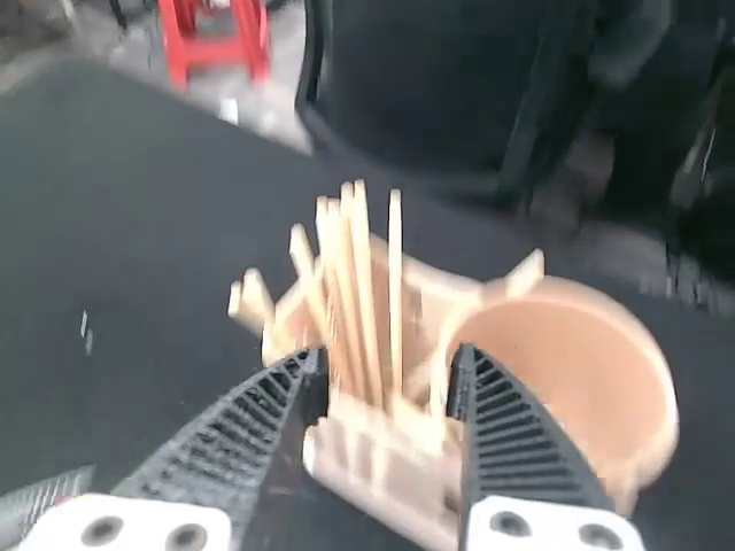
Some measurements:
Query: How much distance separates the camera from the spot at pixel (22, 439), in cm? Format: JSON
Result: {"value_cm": 34}
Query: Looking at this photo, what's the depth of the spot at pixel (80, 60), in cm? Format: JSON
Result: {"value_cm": 56}
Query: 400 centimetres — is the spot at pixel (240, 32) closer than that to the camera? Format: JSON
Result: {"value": true}
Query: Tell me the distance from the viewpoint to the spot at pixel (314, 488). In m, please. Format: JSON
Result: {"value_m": 0.32}
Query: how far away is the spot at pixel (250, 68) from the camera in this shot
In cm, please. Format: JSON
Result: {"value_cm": 162}
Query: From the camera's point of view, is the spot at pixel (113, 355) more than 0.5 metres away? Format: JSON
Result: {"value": false}
